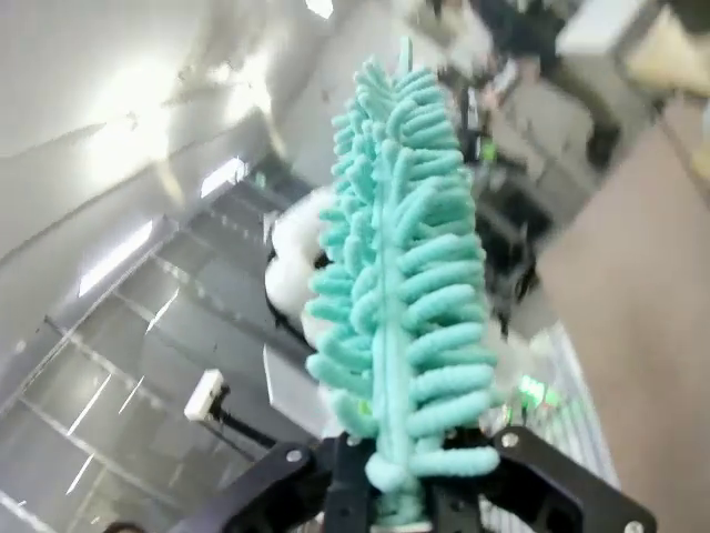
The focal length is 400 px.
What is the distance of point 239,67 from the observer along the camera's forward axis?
8.990ft

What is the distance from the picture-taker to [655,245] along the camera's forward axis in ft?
2.056

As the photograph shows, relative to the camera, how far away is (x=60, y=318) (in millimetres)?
2354

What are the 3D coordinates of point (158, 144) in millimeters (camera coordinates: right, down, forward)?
(-1281, -897, 2443)

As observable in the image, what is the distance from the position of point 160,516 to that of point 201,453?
57.7cm

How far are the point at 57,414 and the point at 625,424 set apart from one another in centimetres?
277.0

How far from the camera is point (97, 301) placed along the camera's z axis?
270.7cm

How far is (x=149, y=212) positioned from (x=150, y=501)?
6.880 ft

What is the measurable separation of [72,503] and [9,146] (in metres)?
1.908

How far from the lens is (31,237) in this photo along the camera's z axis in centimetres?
173.8

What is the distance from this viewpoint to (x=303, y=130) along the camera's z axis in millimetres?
5151

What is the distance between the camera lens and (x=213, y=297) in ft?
11.151

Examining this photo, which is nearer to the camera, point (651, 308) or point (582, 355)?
point (651, 308)

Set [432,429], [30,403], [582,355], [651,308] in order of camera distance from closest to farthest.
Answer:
[432,429] → [651,308] → [582,355] → [30,403]

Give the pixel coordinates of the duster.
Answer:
(405, 279)

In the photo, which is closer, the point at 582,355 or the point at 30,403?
the point at 582,355

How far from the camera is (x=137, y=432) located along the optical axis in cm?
227.2

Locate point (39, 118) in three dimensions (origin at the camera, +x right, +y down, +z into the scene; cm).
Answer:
(-140.7, -72.6, 135.3)
